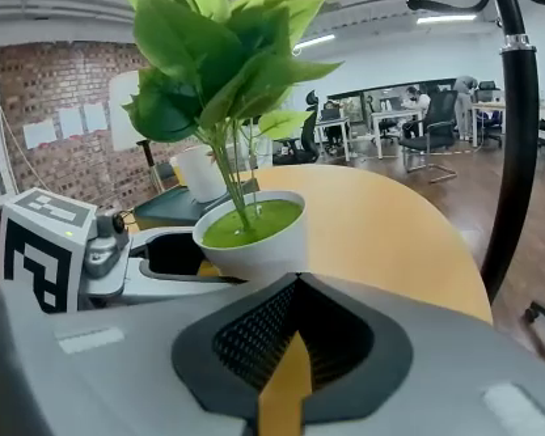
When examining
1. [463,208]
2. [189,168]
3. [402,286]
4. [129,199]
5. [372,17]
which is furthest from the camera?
[372,17]

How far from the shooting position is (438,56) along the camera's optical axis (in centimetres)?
256.9

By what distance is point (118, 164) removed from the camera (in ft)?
6.189

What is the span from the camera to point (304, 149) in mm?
2231

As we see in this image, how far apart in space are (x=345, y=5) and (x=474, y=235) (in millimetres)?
3556

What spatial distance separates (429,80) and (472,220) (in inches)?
164.54

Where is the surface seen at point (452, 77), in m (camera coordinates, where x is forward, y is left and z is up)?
(2.706, -4.064, 3.029)

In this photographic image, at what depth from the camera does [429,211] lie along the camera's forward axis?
0.269 m

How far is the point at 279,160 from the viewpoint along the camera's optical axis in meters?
2.218

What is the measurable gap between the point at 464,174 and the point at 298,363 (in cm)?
275.0

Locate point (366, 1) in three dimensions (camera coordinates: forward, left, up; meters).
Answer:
(1.724, -1.344, 3.238)

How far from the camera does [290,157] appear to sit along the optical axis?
216.3cm

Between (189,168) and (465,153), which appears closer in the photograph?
(189,168)

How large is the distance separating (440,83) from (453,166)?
2980 millimetres

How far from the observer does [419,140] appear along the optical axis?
168.4 cm

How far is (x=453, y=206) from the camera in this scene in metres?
1.347
